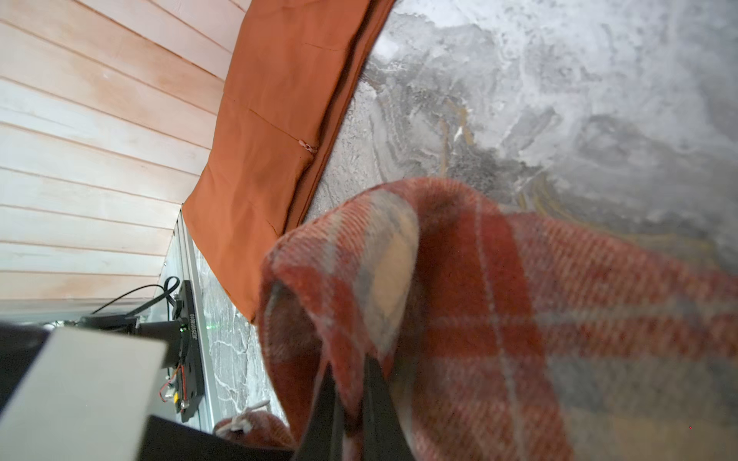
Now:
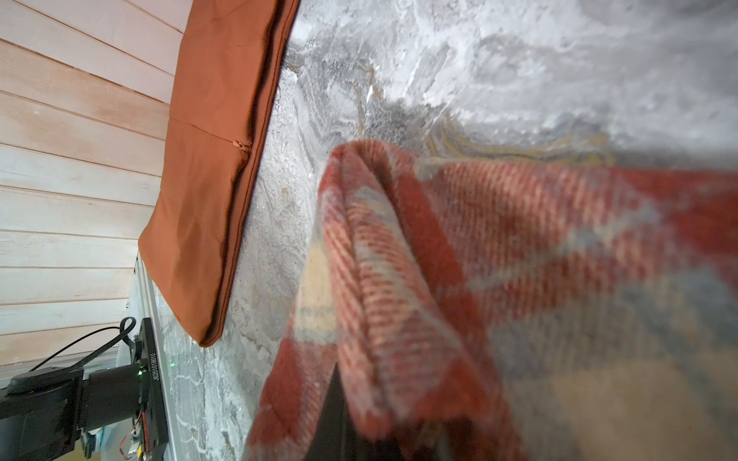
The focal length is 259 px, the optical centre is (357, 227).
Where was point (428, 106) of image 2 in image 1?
[523, 164]
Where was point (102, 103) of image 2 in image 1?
[162, 72]
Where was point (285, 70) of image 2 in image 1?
[363, 83]
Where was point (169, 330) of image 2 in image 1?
[210, 297]
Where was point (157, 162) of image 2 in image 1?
[206, 134]
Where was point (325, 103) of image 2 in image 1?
[406, 129]
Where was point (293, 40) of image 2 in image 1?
[375, 55]
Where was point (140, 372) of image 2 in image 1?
[181, 329]
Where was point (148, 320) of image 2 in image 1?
[188, 283]
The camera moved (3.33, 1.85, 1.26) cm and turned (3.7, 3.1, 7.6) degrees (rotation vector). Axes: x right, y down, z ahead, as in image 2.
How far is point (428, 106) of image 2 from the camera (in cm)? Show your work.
Same point in image 1: (523, 164)
Lens distortion: small, but non-square pixels can throw off triangulation
Depth by eye ≈ 10.4 cm
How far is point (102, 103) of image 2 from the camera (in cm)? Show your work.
Same point in image 1: (162, 72)
Lens distortion: small, but non-square pixels can throw off triangulation
Depth by eye ≈ 40.4 cm
